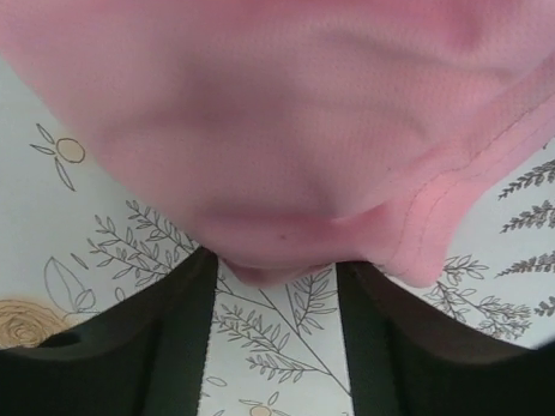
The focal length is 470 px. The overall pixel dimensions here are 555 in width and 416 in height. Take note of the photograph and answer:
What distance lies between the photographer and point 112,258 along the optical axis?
159mm

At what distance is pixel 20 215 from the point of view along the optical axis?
0.151 m

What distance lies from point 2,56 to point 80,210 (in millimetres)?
52

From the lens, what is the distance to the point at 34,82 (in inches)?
4.65

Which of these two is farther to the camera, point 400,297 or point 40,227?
point 40,227

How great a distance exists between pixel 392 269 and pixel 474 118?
50 millimetres

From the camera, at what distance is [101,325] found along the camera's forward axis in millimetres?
84

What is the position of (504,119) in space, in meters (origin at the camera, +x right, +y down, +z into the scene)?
(0.055, -0.022, 0.113)

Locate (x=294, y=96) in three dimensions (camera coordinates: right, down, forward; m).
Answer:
(0.004, -0.026, 0.111)

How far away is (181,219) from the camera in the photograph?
0.134 metres

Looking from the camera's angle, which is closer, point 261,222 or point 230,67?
point 230,67

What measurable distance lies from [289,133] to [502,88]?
2.00 inches

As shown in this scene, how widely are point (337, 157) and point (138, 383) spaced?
70 millimetres

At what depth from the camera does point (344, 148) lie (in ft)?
0.383

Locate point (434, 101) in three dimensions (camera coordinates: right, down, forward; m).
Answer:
(0.036, -0.025, 0.107)

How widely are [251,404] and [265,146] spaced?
125mm

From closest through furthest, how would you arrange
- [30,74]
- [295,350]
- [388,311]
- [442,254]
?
[388,311], [30,74], [442,254], [295,350]

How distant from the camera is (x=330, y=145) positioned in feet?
0.383

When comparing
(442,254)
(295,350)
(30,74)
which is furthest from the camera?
(295,350)

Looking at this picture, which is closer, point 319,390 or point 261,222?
point 261,222

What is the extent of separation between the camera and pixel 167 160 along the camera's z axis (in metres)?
0.125

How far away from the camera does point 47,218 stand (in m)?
0.152
